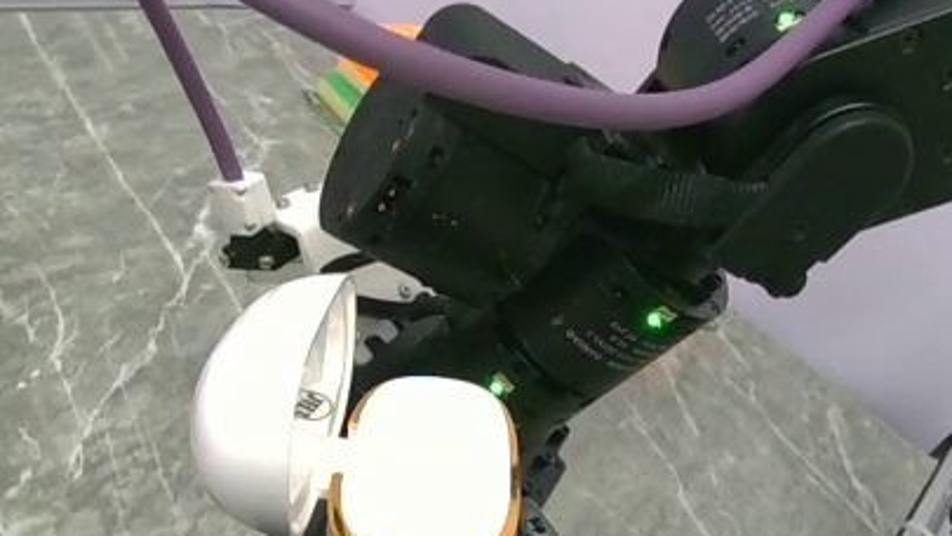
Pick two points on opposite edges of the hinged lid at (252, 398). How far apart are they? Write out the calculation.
True size ≈ 2.1 cm
Edge pixels: (197, 392), (343, 410)
Size in pixels = √((343 − 197)² + (410 − 392)²) = 147 px
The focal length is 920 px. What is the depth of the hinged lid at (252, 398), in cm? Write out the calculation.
Distance = focal length × true size / size in pixels = 920 × 2.1 / 147 = 13.1 cm
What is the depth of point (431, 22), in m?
0.234
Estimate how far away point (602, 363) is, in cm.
28.6
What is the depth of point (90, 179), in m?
0.563
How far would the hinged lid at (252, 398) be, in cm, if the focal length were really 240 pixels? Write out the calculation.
Distance = focal length × true size / size in pixels = 240 × 2.1 / 147 = 3.4 cm
